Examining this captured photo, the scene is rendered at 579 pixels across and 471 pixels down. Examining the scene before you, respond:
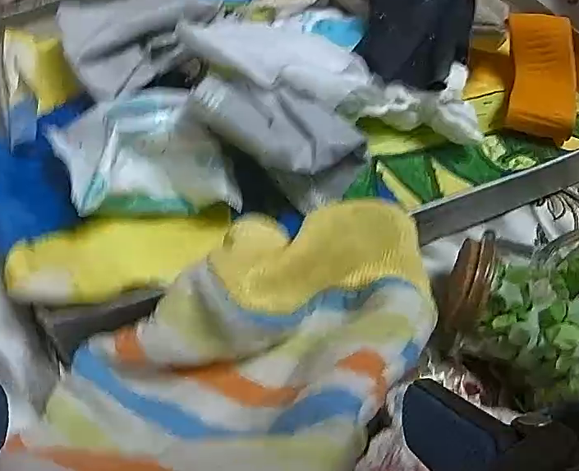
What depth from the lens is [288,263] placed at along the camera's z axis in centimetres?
20.4

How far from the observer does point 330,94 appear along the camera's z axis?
10.98 inches

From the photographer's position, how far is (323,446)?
15.9cm

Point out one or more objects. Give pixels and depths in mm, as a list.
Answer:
- striped sock (223, 386): 206 mm
- metal tray (527, 185): 271 mm

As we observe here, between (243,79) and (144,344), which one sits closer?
(144,344)

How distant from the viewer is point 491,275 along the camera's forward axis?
0.235m

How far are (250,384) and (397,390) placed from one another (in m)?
0.050

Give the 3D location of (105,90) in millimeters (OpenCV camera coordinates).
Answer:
(-97, -78, 314)

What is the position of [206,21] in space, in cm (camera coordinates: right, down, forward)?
(-4.6, -12.5, 34.3)

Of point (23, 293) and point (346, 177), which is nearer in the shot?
point (23, 293)

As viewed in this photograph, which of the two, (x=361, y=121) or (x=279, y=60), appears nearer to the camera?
(x=279, y=60)

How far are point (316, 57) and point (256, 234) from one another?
128 mm

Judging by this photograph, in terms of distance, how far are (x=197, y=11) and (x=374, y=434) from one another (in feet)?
0.850

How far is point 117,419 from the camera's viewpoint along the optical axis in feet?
0.643

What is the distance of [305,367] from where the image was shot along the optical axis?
199mm

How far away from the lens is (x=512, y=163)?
31.5cm

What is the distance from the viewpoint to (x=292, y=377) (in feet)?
0.664

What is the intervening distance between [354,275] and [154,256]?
8.3cm
